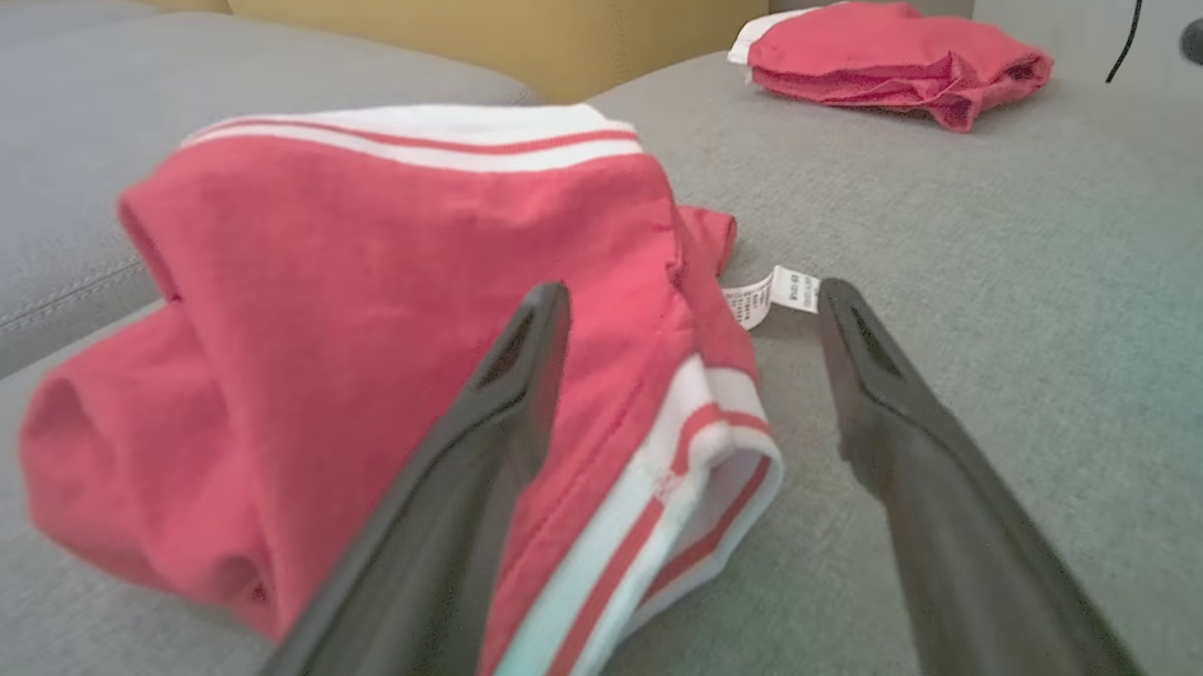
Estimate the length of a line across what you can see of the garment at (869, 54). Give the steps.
Real size ≈ 18.1 cm
Opposite edges: (742, 29), (1039, 88)
Size in the image = √((1039 − 742)² + (88 − 29)²) = 303 px
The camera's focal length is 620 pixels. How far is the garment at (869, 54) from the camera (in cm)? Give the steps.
Depth = focal length × real size / size in the image = 620 × 18.1 / 303 = 37.0 cm
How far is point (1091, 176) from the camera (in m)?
0.291
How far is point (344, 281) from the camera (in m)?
0.108
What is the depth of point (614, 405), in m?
0.107
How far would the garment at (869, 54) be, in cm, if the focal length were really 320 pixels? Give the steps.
Depth = focal length × real size / size in the image = 320 × 18.1 / 303 = 19.1 cm
